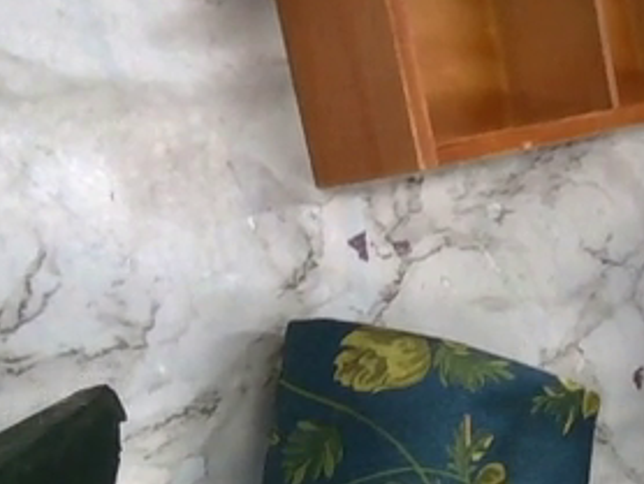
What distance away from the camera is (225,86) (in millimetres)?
263

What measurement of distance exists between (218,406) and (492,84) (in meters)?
0.15

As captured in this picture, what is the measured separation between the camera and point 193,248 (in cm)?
25.4

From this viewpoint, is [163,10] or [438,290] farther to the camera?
[438,290]

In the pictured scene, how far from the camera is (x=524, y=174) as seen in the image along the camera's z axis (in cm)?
33.1

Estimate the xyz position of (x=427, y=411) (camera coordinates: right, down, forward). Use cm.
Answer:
(2.7, 4.3, 22.9)

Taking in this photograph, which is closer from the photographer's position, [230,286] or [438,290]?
[230,286]

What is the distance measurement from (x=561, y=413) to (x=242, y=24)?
5.67 inches

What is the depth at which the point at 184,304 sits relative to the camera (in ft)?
0.83

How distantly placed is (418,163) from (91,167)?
8.3 cm

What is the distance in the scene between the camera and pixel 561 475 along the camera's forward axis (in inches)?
9.95

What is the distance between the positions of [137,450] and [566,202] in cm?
18.9

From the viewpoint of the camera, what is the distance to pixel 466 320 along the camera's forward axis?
310mm

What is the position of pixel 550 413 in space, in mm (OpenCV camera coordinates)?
(64, 48, 249)

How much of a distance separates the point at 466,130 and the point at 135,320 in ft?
0.43

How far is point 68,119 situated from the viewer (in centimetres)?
23.7

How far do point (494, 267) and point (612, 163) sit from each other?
3.23 inches

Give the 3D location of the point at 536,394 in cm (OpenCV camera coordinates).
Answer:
(5.9, 4.2, 24.5)

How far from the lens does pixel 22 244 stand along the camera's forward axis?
0.23 metres

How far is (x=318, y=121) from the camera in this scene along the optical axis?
270mm

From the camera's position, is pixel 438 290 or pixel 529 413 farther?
pixel 438 290
